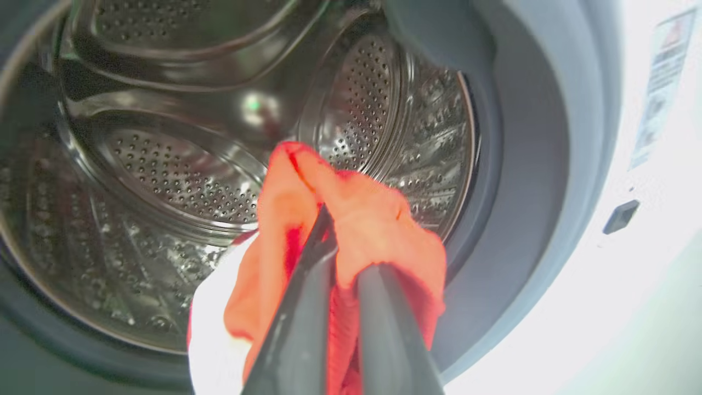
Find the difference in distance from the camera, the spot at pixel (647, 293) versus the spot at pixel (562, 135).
5.5cm
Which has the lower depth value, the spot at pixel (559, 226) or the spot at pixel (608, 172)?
The spot at pixel (608, 172)
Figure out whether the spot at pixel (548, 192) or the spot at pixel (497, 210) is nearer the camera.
The spot at pixel (548, 192)
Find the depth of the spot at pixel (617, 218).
15.2cm
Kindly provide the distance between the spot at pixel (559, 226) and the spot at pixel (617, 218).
2.9cm
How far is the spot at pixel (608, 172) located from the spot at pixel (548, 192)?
4.6cm
